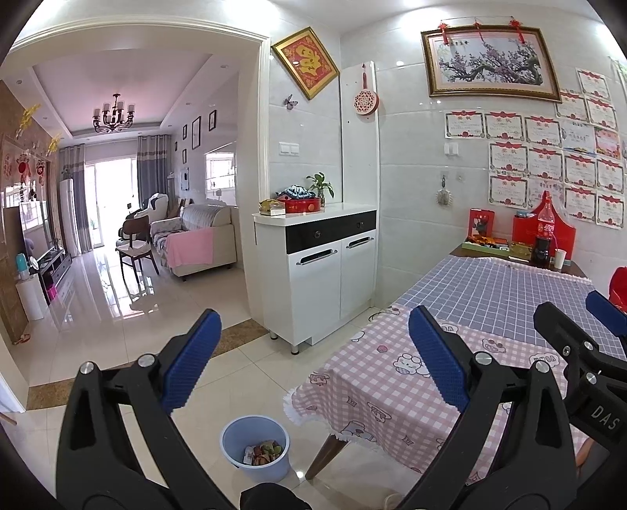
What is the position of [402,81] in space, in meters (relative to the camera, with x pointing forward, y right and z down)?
(1.439, 0.648, -1.205)

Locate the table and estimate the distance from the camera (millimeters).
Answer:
(388, 388), 353 millimeters

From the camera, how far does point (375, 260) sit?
6.257 ft

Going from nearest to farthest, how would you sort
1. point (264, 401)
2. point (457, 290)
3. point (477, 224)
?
1. point (457, 290)
2. point (264, 401)
3. point (477, 224)

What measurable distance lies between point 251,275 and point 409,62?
1995 mm

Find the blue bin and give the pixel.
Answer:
(255, 447)

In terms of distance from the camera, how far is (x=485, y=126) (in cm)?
112.7

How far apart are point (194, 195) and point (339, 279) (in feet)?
11.21

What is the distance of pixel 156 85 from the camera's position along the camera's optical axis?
233.5 centimetres

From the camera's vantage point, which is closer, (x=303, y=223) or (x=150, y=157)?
(x=303, y=223)

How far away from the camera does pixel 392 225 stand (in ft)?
5.85

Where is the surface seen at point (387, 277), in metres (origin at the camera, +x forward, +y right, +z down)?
(1.890, 0.583, 0.290)

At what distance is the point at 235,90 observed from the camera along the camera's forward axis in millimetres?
2500

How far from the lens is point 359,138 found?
70.35 inches

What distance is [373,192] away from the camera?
1814 mm

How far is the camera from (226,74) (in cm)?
239.4

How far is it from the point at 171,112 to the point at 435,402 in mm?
4926

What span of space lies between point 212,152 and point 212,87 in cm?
99.4

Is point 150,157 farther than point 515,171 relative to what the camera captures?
Yes
